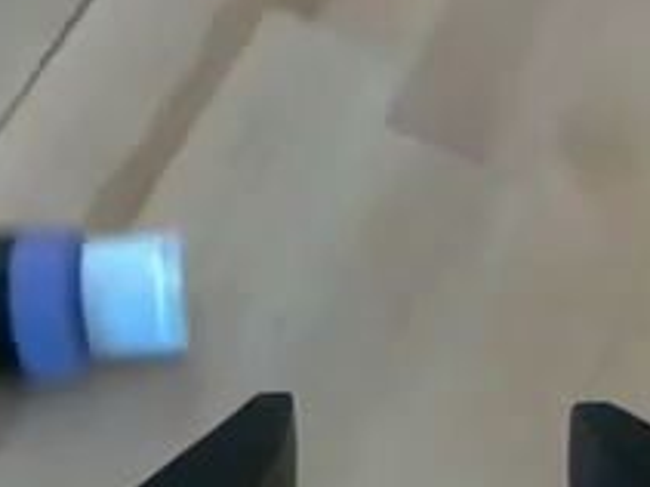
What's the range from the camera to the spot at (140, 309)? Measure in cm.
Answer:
It's about 21.7 centimetres away.
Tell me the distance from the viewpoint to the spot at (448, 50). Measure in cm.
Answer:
The camera is 28.1 centimetres from the spot at (448, 50).
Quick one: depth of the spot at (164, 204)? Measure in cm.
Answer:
Somewhere near 25.8 centimetres.
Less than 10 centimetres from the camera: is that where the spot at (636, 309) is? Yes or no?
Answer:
no
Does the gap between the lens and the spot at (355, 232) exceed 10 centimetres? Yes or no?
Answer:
yes
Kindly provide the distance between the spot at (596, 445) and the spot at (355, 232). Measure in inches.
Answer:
It comes to 6.5 inches.
